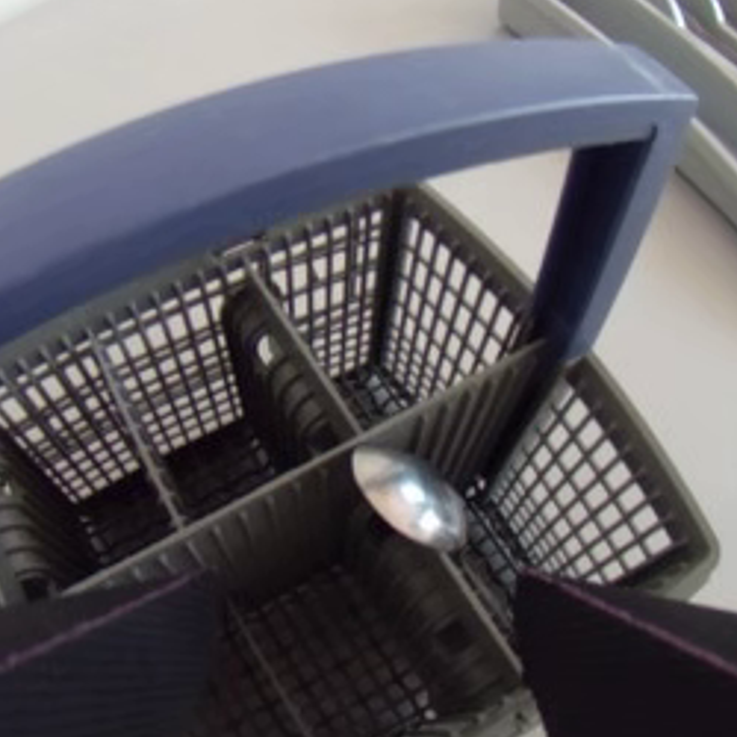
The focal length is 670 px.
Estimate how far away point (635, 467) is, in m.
0.169
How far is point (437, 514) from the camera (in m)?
0.159
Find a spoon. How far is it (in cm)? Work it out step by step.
Pixel: (414, 496)
Endpoints: (361, 446), (461, 546)
Apparent span = sqrt((461 - 361)^2 + (546 - 446)^2) = 141 px
Actual span: about 3.5 cm
Depth = focal length * actual span / apparent span = 670 * 3.5 / 141 = 16.6 cm
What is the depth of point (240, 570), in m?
0.193
